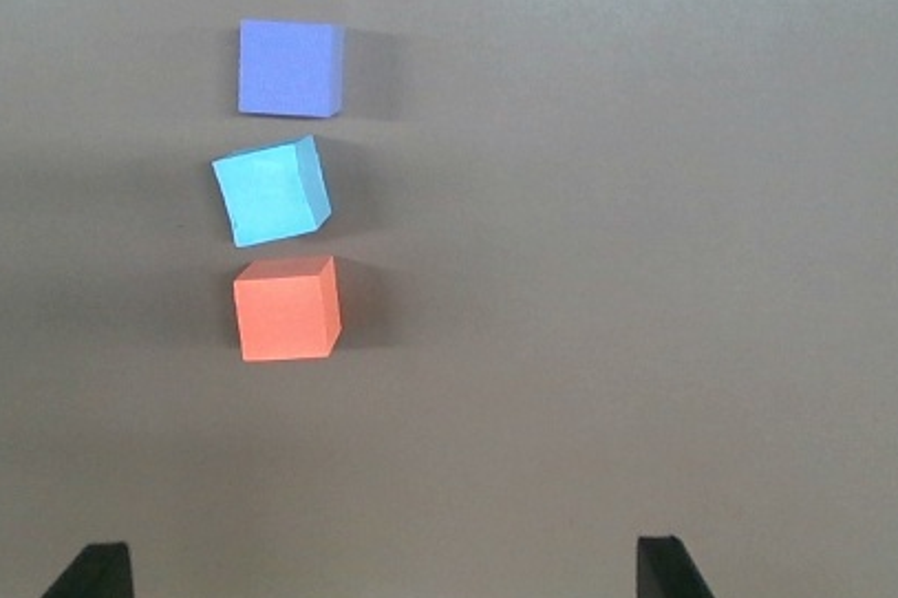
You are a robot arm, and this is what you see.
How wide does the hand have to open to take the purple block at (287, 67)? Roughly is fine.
I'd say 67 mm.
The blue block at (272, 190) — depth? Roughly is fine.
Depth: 576 mm.
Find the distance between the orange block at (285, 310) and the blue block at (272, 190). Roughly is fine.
About 85 mm, straight-line.
